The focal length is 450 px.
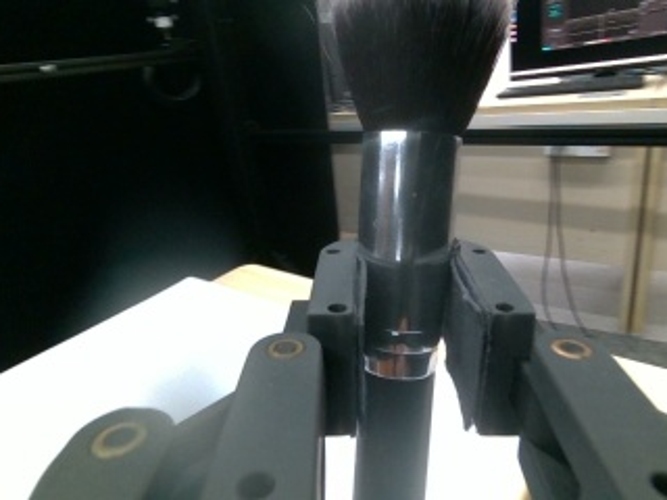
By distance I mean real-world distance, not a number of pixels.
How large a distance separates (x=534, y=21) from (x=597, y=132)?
2.392ft

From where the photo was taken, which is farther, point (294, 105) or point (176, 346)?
point (294, 105)

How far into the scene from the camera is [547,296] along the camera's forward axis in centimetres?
149.2

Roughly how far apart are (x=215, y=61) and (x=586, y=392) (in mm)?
1550

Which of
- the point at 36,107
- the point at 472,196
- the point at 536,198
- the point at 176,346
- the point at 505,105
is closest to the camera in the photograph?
the point at 176,346

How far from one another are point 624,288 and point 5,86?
175.4 cm

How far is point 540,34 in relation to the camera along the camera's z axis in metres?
1.413

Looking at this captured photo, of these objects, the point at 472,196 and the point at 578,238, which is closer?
the point at 578,238

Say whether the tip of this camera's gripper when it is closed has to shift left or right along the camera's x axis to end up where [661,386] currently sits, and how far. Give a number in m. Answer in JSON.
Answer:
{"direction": "right", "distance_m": 0.261}

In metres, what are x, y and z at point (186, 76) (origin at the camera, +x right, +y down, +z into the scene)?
(-0.469, -0.560, 1.484)

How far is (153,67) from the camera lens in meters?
1.398

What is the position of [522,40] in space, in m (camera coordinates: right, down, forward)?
(0.627, -0.696, 1.454)

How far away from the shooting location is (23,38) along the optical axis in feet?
3.739

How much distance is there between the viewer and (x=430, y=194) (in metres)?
0.078

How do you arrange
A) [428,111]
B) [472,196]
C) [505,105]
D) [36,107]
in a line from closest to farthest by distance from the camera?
[428,111], [36,107], [505,105], [472,196]

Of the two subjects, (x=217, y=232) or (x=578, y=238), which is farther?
(x=217, y=232)

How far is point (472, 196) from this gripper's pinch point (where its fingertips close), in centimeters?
148.9

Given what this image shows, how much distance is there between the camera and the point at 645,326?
1388 millimetres

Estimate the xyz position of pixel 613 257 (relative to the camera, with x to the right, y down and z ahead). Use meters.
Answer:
(0.852, 0.022, 1.314)

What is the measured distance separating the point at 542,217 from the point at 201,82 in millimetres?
1183

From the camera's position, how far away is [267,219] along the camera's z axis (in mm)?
1641

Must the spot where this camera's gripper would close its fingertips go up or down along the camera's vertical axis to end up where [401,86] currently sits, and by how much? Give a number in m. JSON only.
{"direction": "up", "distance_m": 0.033}

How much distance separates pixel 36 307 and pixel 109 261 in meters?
0.211

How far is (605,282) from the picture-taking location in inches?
53.87

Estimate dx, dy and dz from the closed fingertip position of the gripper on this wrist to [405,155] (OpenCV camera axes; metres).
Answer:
(-0.004, -0.023, -0.034)

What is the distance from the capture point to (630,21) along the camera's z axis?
1264 millimetres

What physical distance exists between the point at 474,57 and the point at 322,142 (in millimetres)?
1302
